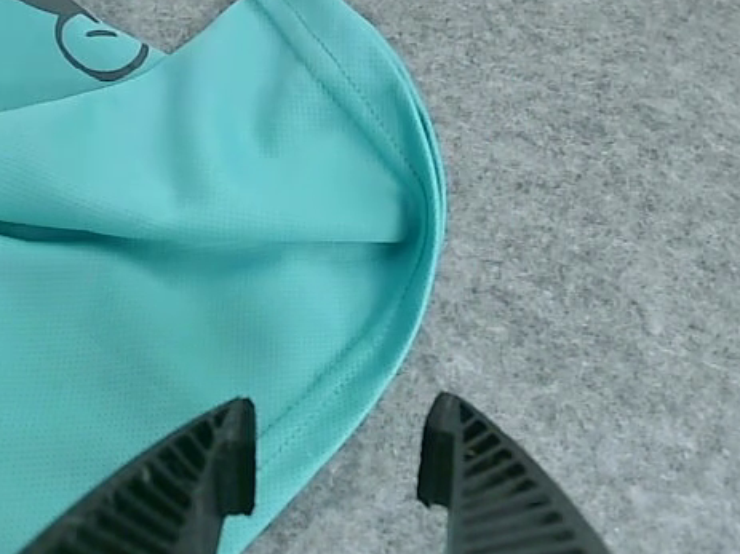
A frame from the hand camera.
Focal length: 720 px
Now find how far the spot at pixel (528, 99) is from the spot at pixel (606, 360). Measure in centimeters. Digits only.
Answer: 9.7
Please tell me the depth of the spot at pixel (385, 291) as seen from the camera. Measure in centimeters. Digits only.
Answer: 21.4
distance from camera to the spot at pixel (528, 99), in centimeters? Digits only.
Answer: 26.2
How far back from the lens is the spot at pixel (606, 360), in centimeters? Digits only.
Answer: 22.4
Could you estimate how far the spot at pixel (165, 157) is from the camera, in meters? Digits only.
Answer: 0.207
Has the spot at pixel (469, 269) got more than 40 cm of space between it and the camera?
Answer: Nope
